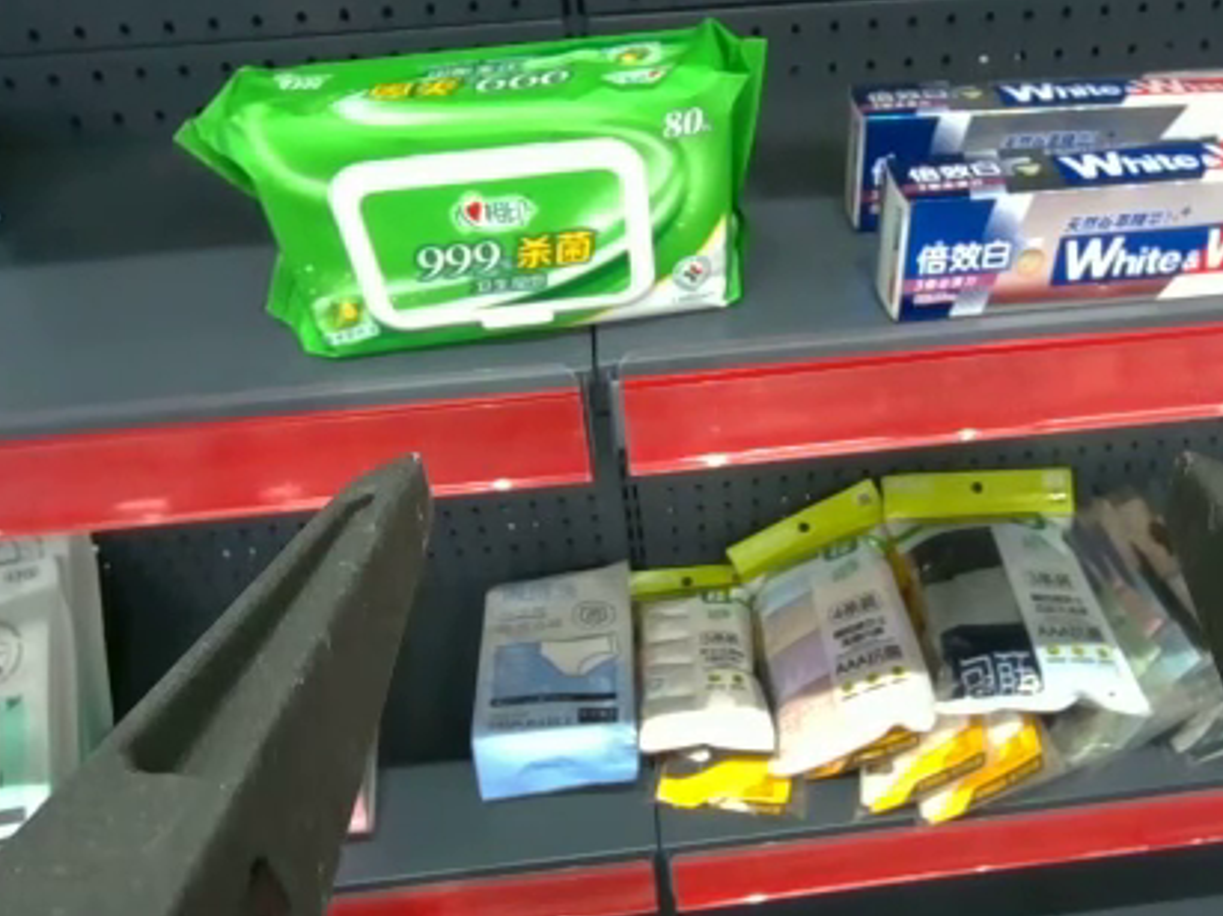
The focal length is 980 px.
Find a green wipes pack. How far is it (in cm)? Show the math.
Location: (492, 182)
Endpoints: (268, 215), (744, 166)
Apparent span = √((744 - 268)² + (215 - 166)²) = 479 px
Actual span ≈ 18.7 cm
Distance from the camera = focal length × actual span / apparent span = 980 × 18.7 / 479 = 38.3 cm
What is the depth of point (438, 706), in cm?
81.6
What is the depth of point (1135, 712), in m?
0.77
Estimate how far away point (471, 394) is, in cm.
40.8
